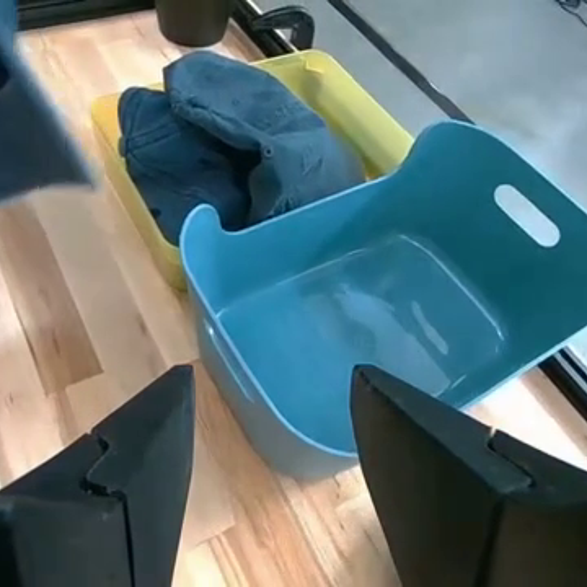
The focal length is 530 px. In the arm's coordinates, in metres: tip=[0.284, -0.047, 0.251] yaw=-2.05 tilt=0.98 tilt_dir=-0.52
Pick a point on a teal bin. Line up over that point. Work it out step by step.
Teal bin: at (401, 310)
Where the gripper would land: (228, 573)
Error right in the image ≈ 0.147 m
Error up in the image ≈ 0.200 m
Image right, in the arm's axes = (cos(yaw), sin(yaw)) = (cos(-2.05), sin(-2.05)) = (-0.461, -0.887)
Image up, in the arm's axes = (-sin(yaw), cos(yaw)) = (0.887, -0.461)
Move = error right * image right + error up * image up = 0.147 * (-0.461, -0.887) + 0.200 * (0.887, -0.461) = (0.110, -0.223) m
Target = tip + move = (0.284, -0.047) + (0.110, -0.223) = (0.394, -0.270) m
Length of the move = sqrt(0.110^2 + (-0.223)^2) = 0.249 m
Already lined up (within 0.02 m)? 0.249 >= 0.02, so no
